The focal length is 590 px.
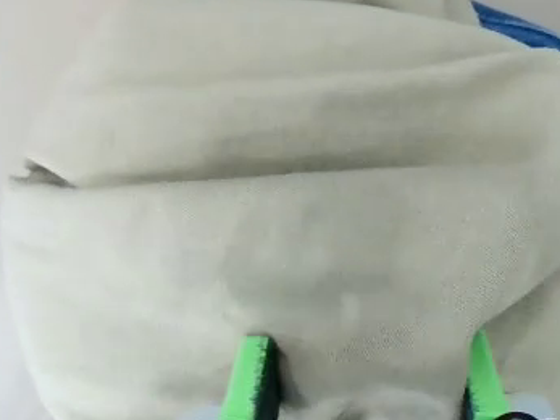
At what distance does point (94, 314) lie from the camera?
0.148 metres

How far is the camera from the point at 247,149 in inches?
5.46

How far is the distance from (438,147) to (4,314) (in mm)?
294

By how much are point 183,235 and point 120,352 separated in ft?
0.136

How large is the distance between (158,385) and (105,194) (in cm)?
5.1

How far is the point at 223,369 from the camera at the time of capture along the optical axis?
0.453 ft

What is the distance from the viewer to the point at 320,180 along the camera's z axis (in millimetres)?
127

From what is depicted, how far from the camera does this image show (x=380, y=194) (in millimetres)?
125

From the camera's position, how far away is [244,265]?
12.9cm

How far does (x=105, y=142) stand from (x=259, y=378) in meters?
0.070

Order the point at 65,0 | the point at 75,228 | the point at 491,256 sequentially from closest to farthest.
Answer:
1. the point at 491,256
2. the point at 75,228
3. the point at 65,0

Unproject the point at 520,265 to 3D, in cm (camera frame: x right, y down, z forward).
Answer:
(5.4, 1.3, 12.4)

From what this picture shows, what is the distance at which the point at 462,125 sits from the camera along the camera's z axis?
130mm

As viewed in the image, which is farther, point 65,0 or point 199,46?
point 65,0

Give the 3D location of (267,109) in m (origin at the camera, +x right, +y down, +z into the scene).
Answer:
(-0.003, -0.024, 0.138)

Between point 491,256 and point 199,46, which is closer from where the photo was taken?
point 491,256

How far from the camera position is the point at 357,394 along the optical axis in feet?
0.419

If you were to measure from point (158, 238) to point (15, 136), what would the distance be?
0.218m

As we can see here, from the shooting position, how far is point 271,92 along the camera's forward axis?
0.139 meters

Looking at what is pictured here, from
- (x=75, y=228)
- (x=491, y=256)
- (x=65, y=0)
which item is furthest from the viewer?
(x=65, y=0)

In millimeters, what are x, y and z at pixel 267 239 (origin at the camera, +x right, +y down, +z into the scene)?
(-3, 7, 128)

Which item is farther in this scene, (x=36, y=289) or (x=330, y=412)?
(x=36, y=289)
